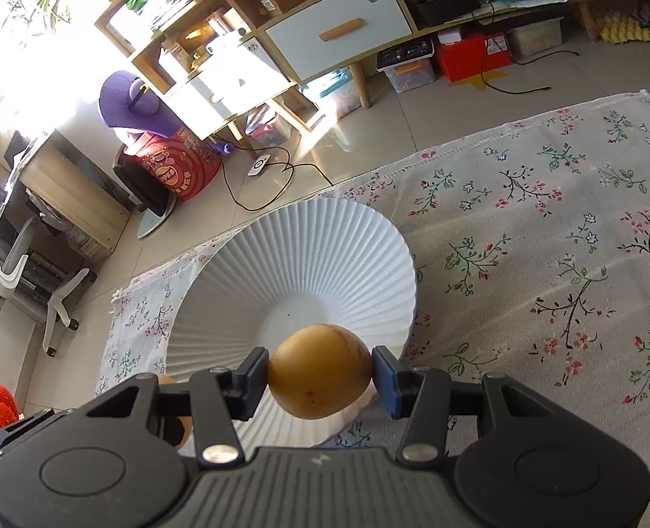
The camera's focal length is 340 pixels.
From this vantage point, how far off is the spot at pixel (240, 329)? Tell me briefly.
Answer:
The depth is 279mm.
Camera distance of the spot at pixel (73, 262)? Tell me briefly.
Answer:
Maybe 1653mm.
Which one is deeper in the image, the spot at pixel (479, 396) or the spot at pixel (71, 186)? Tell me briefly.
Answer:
The spot at pixel (71, 186) lies farther out.
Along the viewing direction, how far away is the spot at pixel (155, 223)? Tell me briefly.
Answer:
About 1344mm from the camera.
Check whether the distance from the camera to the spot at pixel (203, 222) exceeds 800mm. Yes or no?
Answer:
Yes
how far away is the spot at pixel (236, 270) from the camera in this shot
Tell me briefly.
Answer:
It's roughly 300mm from the lens.
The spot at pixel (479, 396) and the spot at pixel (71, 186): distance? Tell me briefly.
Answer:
They're about 1944mm apart.
